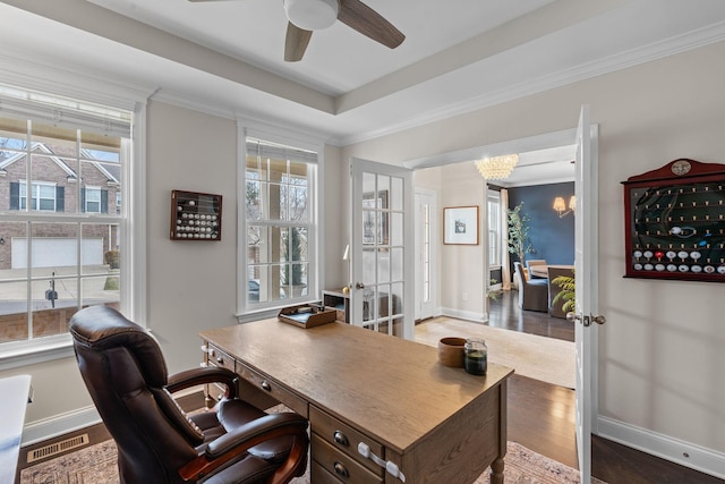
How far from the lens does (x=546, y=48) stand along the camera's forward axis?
2.14m

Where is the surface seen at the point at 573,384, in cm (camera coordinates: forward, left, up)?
(308, -194, -131)

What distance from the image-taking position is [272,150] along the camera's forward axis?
138 inches

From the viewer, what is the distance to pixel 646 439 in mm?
2146

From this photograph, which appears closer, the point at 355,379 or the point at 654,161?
the point at 355,379

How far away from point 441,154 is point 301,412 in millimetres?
2622

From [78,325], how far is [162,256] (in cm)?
191

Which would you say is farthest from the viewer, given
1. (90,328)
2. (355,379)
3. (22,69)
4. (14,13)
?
(22,69)

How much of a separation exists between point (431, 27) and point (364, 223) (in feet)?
5.65

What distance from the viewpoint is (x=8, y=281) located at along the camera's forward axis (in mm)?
2205

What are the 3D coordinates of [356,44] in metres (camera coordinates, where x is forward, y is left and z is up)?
(2.41, 0.04, 1.42)

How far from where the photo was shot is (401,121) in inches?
138

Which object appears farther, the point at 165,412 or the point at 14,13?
the point at 14,13

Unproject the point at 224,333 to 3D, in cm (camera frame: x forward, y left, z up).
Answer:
(203, 83, -56)

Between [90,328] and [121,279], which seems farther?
[121,279]

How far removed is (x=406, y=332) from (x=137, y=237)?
105 inches

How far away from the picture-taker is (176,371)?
2836mm

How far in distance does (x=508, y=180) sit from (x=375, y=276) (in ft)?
20.5

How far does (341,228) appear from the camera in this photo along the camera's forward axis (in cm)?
418

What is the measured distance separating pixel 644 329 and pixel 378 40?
242cm

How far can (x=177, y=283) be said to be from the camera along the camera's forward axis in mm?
2848

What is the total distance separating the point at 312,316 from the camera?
2150mm

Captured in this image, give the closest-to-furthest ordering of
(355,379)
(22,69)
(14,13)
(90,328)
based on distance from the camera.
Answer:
1. (90,328)
2. (355,379)
3. (14,13)
4. (22,69)
